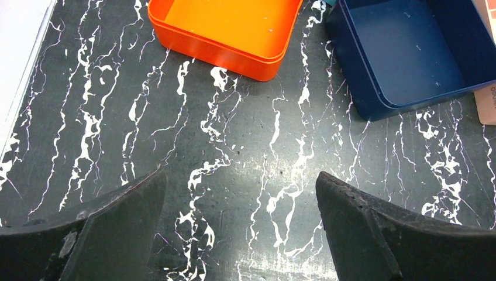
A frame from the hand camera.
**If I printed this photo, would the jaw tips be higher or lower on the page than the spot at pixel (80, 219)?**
higher

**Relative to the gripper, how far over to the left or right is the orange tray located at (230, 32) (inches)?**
left 0.7 in

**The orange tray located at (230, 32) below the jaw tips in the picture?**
no

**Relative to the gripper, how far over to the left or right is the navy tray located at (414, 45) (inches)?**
right 10.7 in

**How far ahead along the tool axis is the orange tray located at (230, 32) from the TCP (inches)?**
about 11.2 in

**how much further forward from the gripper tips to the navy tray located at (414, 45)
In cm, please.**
about 28.7 cm

